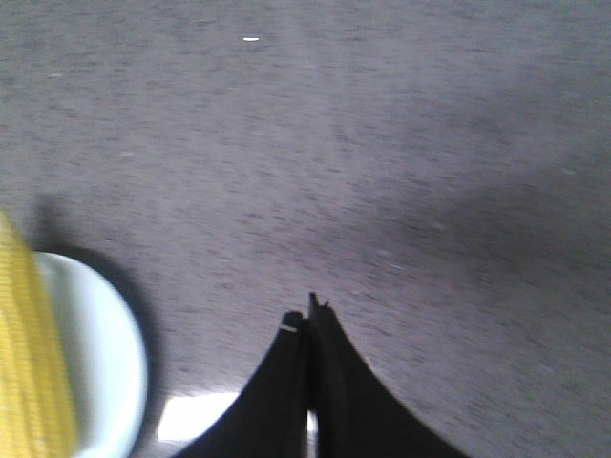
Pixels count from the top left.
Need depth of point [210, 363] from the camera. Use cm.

32.2 cm.

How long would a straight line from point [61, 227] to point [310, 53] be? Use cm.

22.6 cm.

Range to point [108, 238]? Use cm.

34.9 cm.

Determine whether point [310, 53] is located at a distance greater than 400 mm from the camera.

No.

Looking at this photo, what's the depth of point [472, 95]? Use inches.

12.6 in.

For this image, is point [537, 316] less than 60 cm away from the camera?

Yes.

